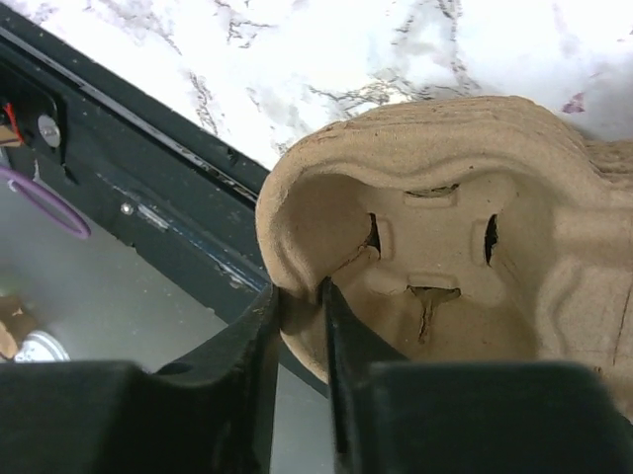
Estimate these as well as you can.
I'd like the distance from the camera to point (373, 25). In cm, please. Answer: 18.5 cm
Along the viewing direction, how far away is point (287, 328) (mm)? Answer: 138 mm
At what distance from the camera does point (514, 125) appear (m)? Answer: 0.092 m
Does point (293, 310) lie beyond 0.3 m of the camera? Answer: Nope
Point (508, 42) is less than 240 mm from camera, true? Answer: Yep
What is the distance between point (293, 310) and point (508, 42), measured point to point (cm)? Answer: 14.2 cm
